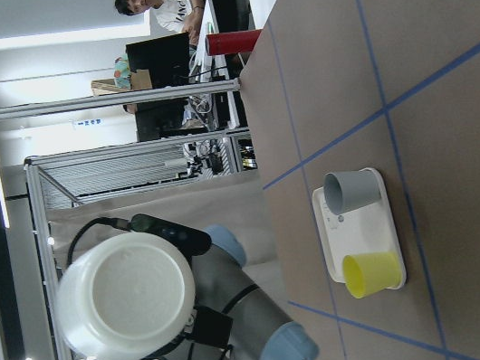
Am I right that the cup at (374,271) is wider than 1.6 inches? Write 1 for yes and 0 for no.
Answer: 1
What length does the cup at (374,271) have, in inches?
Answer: 3.7
